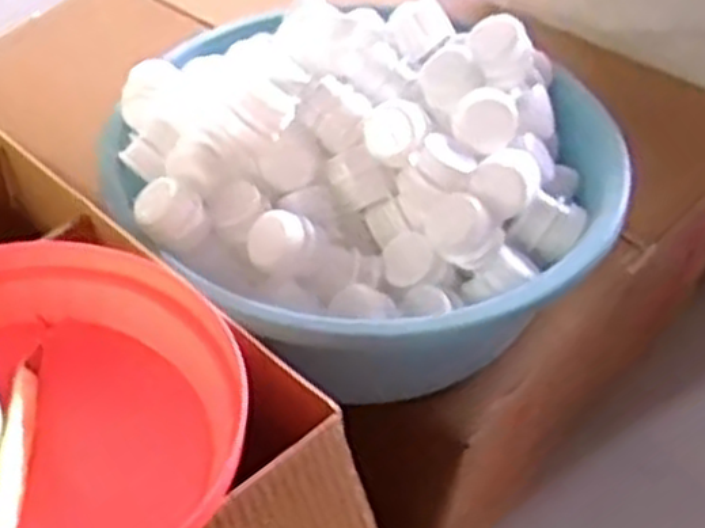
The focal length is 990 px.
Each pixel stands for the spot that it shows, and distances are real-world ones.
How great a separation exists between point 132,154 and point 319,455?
0.997 feet

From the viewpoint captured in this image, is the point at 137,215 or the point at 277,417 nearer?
the point at 277,417

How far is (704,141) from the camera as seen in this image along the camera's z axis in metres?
1.383

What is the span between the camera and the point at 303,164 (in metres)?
0.741

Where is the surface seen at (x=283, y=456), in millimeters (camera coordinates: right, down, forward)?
(-37, 102, 518)

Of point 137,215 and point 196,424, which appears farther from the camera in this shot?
point 137,215

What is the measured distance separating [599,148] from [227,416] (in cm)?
44.2

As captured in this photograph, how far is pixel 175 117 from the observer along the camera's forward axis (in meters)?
0.726

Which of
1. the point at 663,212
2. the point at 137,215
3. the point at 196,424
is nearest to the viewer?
the point at 196,424

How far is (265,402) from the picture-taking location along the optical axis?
1.865 ft

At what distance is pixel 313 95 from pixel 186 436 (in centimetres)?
31.8

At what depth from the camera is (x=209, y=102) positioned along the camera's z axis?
0.712 meters

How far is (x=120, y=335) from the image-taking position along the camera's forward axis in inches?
21.96

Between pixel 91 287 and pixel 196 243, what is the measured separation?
14.3 cm

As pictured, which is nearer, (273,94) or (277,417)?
(277,417)

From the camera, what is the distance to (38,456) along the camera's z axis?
1.651 ft

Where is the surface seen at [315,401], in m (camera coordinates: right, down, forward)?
(-0.021, 0.077, 0.550)

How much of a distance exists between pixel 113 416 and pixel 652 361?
120.3 cm

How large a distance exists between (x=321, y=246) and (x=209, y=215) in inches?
3.49

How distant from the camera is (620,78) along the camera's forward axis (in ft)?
4.634

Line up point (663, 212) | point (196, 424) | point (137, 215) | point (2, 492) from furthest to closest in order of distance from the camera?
point (663, 212) → point (137, 215) → point (196, 424) → point (2, 492)

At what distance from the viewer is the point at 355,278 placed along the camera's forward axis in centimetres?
70.1

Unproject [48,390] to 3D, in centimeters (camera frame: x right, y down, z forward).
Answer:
(-16.9, 7.0, 53.3)
